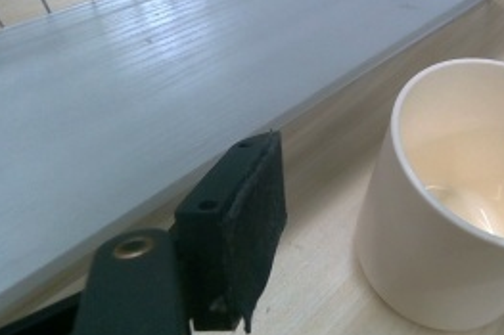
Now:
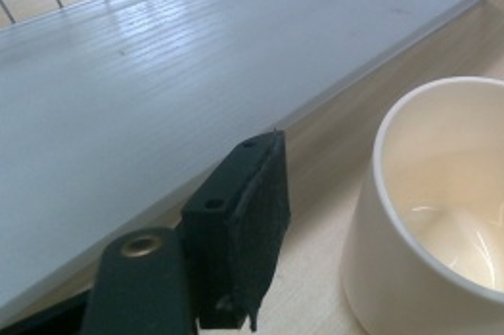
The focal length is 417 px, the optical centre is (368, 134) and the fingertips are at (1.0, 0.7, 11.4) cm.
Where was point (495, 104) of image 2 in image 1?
[501, 85]
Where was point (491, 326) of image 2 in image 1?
[498, 277]
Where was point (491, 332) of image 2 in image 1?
[498, 284]
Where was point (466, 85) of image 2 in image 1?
[474, 66]
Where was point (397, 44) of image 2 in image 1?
[406, 38]
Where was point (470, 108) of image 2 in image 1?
[478, 89]
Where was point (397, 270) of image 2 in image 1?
[415, 236]
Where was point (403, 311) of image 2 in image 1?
[417, 268]
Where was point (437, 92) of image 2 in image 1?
[448, 72]
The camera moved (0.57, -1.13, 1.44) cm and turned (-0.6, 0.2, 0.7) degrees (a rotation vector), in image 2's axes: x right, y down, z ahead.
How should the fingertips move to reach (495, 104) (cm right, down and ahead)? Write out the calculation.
Match in image 1: (501, 85)
Lens distortion: small
Without the rotation = (501, 85) rotated by (0.6, -0.2, -0.7) degrees = (499, 79)
Parallax in y = 79 - 104 = -25 px
Pixels from centre = 79 - 134 = -55 px
Depth = (focal length * move down - pixels from centre * move ahead) / parallax = (417 * (-1.13) - (-55) * 1.44) / (-25) = (-471.21 - (-79.2)) / (-25) = -392.01 / (-25) = 15.7 cm
Right of the camera = (x - centre x) * depth / focal length = (495 - 368) * 15.7 / 417 = 4.8 cm
Down from the camera = (y - centre y) * depth / focal length = (104 - 134) * 15.7 / 417 = -1.1 cm
From the fingertips = (right, down, depth) - fingertips = (4.8, -1.1, 15.7) - (1.0, 0.7, 11.4) = (3.8, -1.8, 4.3) cm
Between the fingers? no
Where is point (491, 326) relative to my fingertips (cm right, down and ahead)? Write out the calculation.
Match in image 1: (498, 277)
Lens distortion: small
Without the rotation = (498, 277) rotated by (0.6, -0.2, -0.7) degrees = (498, 270)
Parallax in y = 270 - 326 = -56 px
Pixels from centre = 270 - 134 = 136 px
Depth = (focal length * move down - pixels from centre * move ahead) / parallax = (417 * (-1.13) - 136 * 1.44) / (-56) = (-471.21 - 195.84) / (-56) = -667.05 / (-56) = 11.9 cm
Right of the camera = (x - centre x) * depth / focal length = (491 - 368) * 11.9 / 417 = 3.5 cm
Down from the camera = (y - centre y) * depth / focal length = (326 - 134) * 11.9 / 417 = 5.5 cm
From the fingertips = (right, down, depth) - fingertips = (3.5, 5.5, 11.9) - (1.0, 0.7, 11.4) = (2.5, 4.8, 0.5) cm
Between the fingers? no
